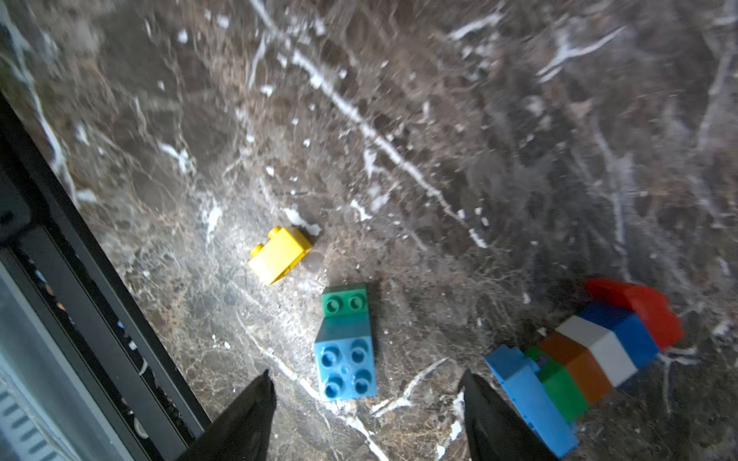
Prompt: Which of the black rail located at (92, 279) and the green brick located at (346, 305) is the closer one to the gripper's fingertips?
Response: green brick

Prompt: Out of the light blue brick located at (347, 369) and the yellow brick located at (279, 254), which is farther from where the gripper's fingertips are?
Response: yellow brick

